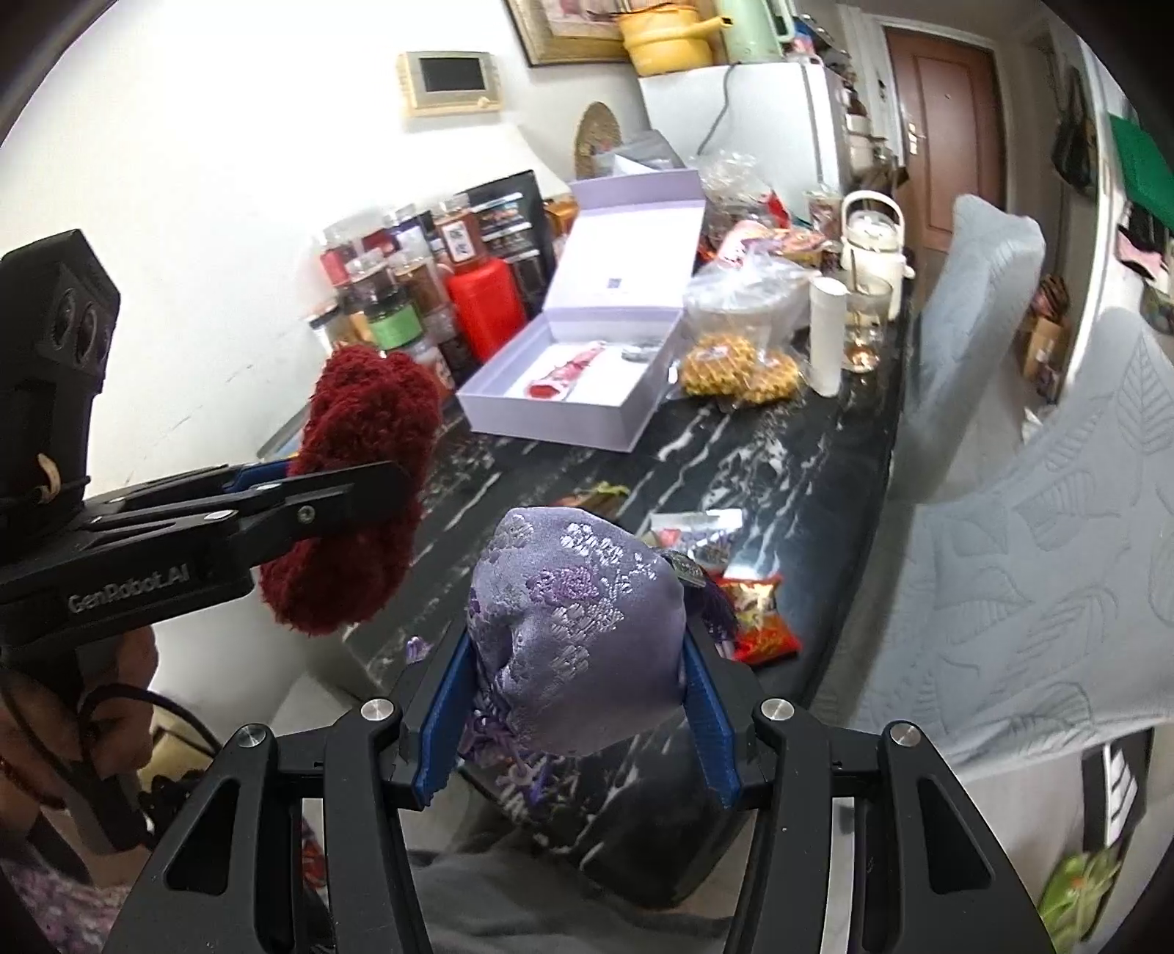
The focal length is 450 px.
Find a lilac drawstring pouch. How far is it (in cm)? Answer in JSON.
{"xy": [577, 614], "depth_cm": 9.1}
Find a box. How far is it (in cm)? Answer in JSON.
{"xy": [625, 269], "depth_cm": 58.9}
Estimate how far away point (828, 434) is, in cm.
41.1
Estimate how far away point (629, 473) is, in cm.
44.4
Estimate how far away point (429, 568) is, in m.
0.423
